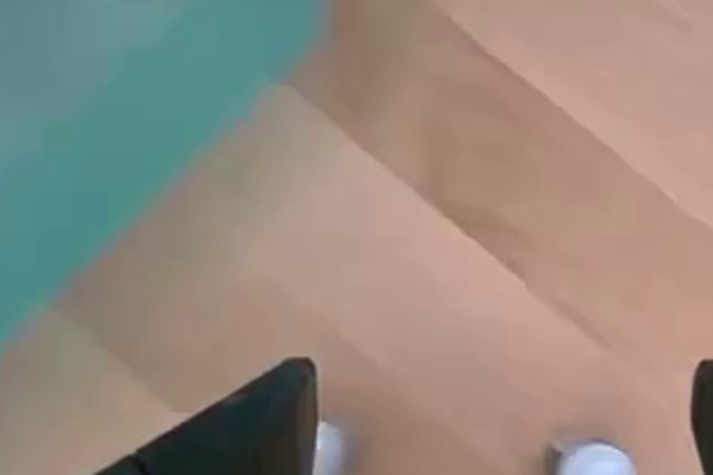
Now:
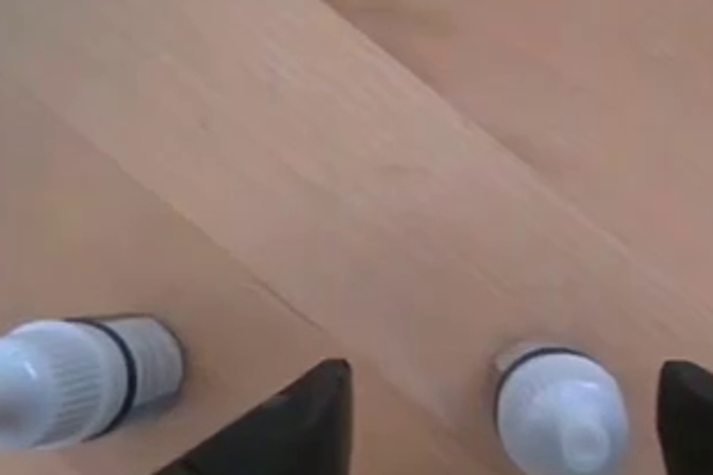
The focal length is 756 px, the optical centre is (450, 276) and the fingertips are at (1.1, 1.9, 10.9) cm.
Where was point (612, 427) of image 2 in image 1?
out of view
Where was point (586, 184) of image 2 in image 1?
[612, 336]
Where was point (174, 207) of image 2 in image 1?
[345, 341]
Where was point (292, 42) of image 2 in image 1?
[427, 242]
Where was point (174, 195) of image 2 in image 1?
[346, 333]
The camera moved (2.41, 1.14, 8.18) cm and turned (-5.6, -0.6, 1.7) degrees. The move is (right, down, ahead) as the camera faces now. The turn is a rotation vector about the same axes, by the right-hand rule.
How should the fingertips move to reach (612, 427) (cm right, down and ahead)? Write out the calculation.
In image 1: out of view, so can't triangulate
Estimated depth ≈ 9.8 cm
Right of the camera = (x − centre x) × depth / focal length = (612 − 450) × 9.8 / 756 = 2.1 cm
Down from the camera = (y − centre y) × depth / focal length = (427 − 276) × 9.8 / 756 = 2.0 cm
From the fingertips = (right, down, depth) − fingertips = (2.1, 2.0, 9.8) − (1.1, 1.9, 10.9) = (1.0, 0.1, -1.1) cm
If I closed now, would that point be between the fingertips? yes
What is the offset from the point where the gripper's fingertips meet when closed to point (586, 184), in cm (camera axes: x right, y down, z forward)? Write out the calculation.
In image 1: (612, 336)
Lens distortion: small
Corrected for the turn = (612, 336) rotated by (5.6, 0.6, -1.7) degrees = (620, 257)
Disparity in y = 257 − 184 = 73 px
Pixels from centre = 257 − 276 = -19 px
Depth = (focal length × move down − pixels from centre × move ahead) / disparity = (756 × 1.14 − (-19) × 8.18) / 73 = (861.84 − (-155.42)) / 73 = 1017.26 / 73 = 13.9 cm
Right of the camera = (x − centre x) × depth / focal length = (586 − 450) × 13.9 / 756 = 2.5 cm
Down from the camera = (y − centre y) × depth / focal length = (184 − 276) × 13.9 / 756 = -1.7 cm
From the fingertips = (right, down, depth) − fingertips = (2.5, -1.7, 13.9) − (1.1, 1.9, 10.9) = (1.4, -3.6, 3.0) cm
If I closed now, would that point be between the fingertips? no
